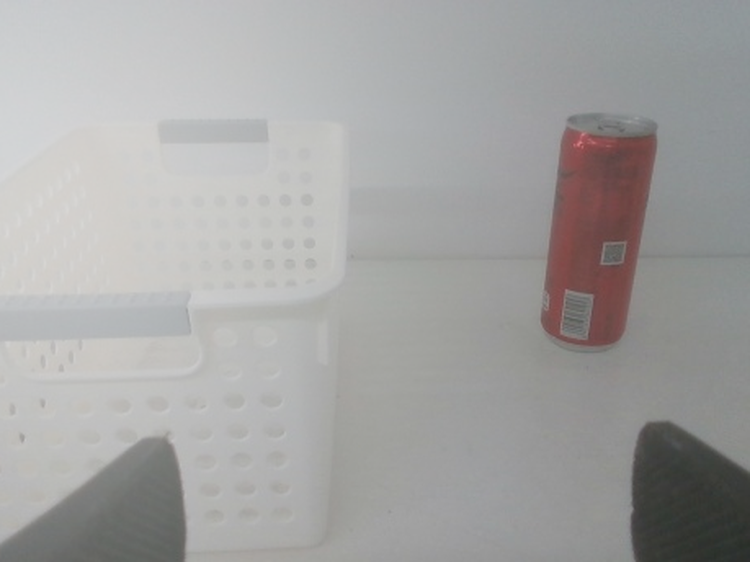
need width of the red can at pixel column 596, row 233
2.1 inches
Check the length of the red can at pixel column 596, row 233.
5.9 inches
